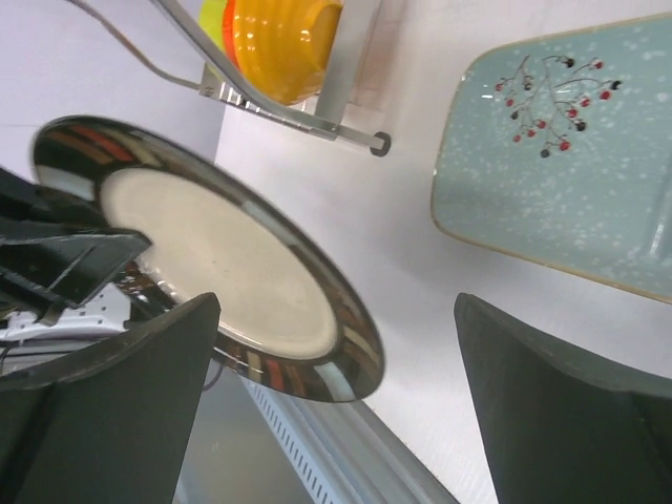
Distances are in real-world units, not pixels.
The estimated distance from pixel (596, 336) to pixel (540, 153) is 11.9 centimetres.
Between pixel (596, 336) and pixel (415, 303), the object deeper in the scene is pixel (415, 303).
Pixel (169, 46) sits 71.8 centimetres from the camera.
